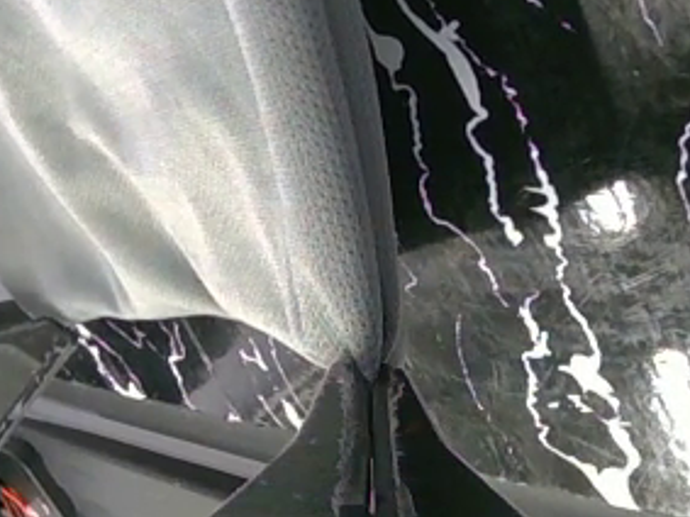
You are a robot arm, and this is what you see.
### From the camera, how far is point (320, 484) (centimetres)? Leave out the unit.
9.5

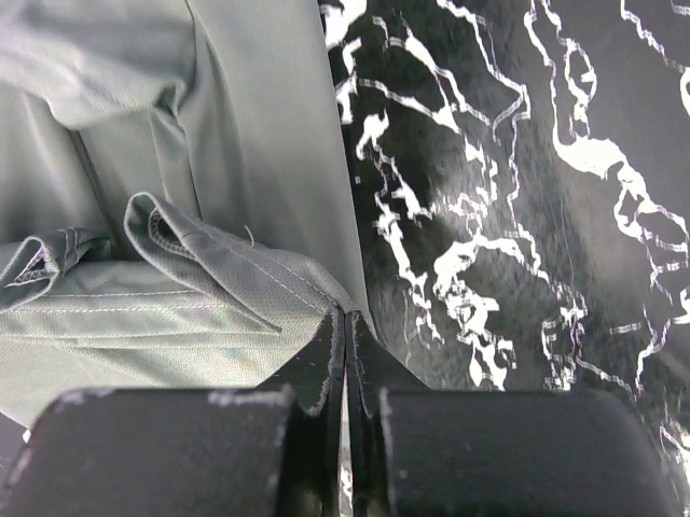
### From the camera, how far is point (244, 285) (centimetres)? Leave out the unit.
15.8

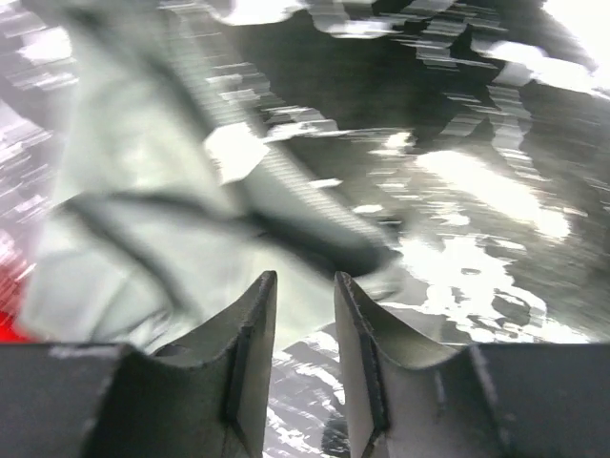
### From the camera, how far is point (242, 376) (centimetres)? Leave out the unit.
8.1

